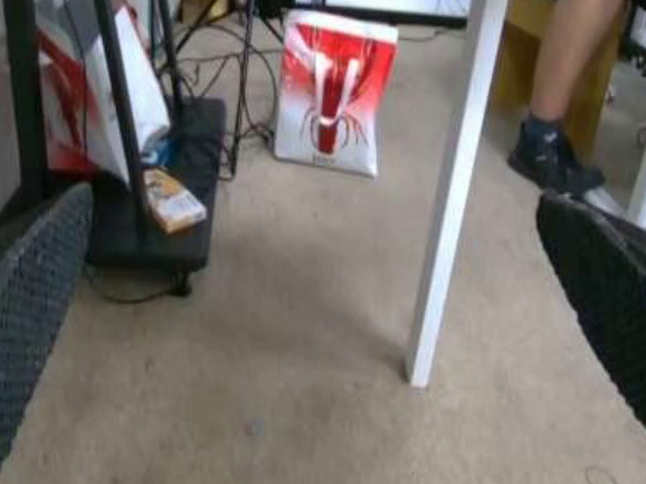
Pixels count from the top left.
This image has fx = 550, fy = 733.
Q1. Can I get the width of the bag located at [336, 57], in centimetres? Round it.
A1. 27 centimetres

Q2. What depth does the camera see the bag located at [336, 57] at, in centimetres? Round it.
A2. 146 centimetres

